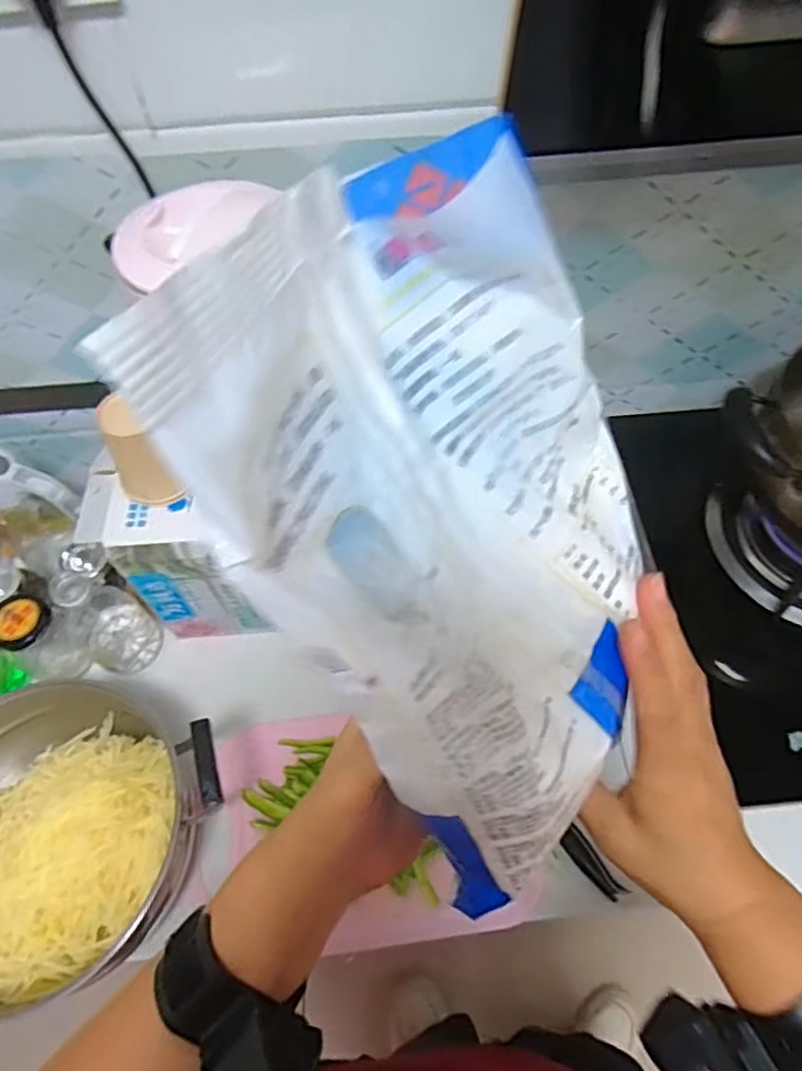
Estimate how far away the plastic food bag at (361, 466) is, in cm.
24.0
